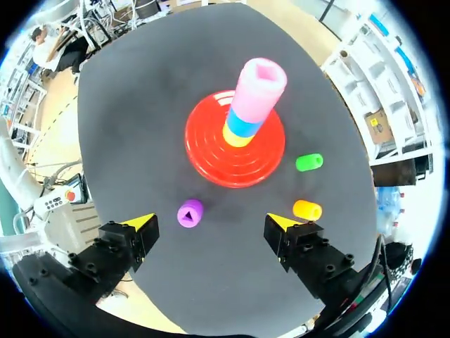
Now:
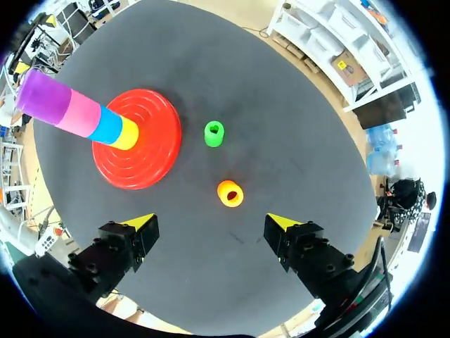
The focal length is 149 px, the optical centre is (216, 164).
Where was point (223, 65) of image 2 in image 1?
[318, 106]
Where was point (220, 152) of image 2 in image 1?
[305, 177]
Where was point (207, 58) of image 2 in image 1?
[307, 93]
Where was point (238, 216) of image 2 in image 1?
hidden
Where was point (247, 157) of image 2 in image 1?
[320, 186]
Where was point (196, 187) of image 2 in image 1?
[282, 200]
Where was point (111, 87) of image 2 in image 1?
[215, 73]
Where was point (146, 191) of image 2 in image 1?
[236, 191]
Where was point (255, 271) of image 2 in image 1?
[290, 281]
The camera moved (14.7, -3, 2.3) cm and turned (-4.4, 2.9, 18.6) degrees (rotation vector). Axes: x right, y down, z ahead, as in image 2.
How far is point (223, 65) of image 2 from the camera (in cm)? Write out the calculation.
In image 1: (318, 106)
Lens distortion: too large to triangulate
Depth by eye ≈ 23.5 cm
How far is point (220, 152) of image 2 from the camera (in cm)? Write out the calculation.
In image 1: (305, 177)
Lens distortion: too large to triangulate
Depth by eye ≈ 23.1 cm
